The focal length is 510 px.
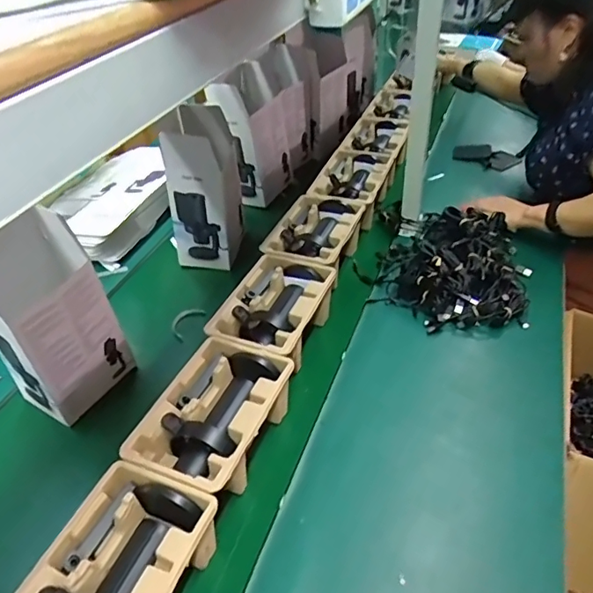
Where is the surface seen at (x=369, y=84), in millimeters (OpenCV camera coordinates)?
(258, -742, 1803)

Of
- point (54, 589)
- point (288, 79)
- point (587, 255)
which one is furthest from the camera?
point (288, 79)

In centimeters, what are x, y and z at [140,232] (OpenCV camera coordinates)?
(-37.0, -15.1, 121.8)

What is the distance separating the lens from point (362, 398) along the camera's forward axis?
84.6 centimetres

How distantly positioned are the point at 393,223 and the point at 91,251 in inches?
26.37

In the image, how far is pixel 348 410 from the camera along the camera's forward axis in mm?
835

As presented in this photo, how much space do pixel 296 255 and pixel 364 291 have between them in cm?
17.6

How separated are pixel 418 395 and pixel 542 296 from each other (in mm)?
366

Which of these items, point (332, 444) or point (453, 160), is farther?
point (453, 160)

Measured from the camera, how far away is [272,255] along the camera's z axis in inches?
37.58

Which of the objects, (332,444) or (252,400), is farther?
(332,444)

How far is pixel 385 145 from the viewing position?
1.297m

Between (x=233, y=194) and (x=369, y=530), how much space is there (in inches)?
29.17

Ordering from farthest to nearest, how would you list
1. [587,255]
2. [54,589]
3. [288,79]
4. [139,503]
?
[288,79] → [587,255] → [139,503] → [54,589]

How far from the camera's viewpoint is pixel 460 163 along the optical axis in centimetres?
146.7

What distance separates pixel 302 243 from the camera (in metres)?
1.003

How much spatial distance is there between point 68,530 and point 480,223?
913 millimetres

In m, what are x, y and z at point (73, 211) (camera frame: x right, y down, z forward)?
(-0.531, -0.202, 1.225)

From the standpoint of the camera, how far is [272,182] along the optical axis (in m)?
1.305

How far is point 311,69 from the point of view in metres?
1.373

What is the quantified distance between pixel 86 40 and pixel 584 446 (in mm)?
1050

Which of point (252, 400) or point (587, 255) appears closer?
point (252, 400)

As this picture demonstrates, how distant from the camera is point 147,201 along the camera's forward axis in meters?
1.170
